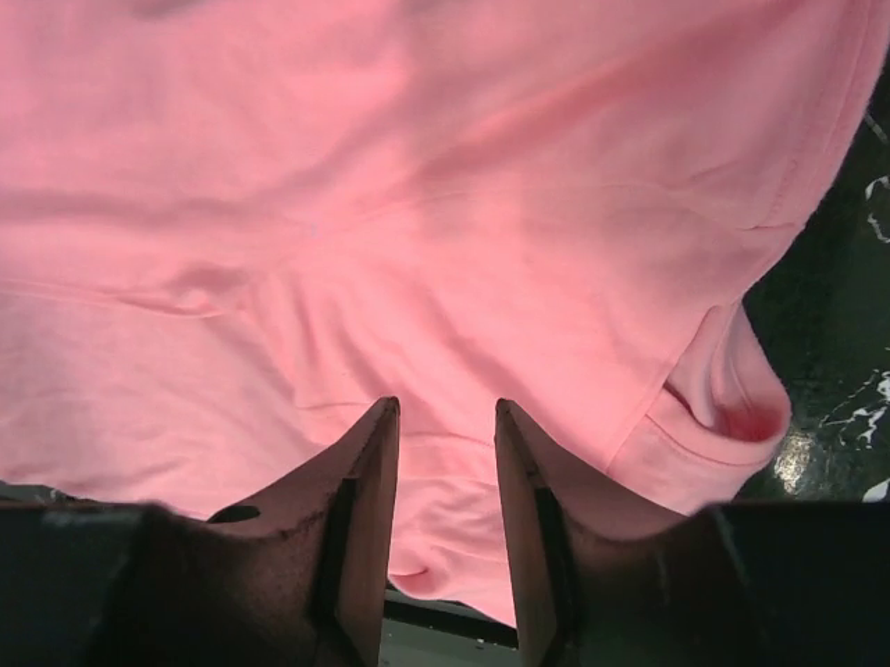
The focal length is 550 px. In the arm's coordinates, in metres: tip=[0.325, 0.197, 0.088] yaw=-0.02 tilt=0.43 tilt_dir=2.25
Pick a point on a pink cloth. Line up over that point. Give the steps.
Pink cloth: at (285, 211)
Going straight down, the gripper lands at: (498, 297)
Offset right in the picture: about -0.085 m
Offset up in the picture: about 0.027 m
Picture right, in the arm's axes = (cos(yaw), sin(yaw)) = (cos(-0.02), sin(-0.02)) = (1.000, -0.020)
Picture up, in the arm's axes = (-sin(yaw), cos(yaw)) = (0.020, 1.000)
Move = offset right * picture right + offset up * picture up = -0.085 * (1.000, -0.020) + 0.027 * (0.020, 1.000) = (-0.084, 0.029) m
Goal = tip + move = (0.325, 0.197) + (-0.084, 0.029) = (0.241, 0.226) m
Distance to move = sqrt((-0.084)^2 + 0.029^2) = 0.089 m
Lined up before moving (within 0.02 m)? 0.089 >= 0.02, so no
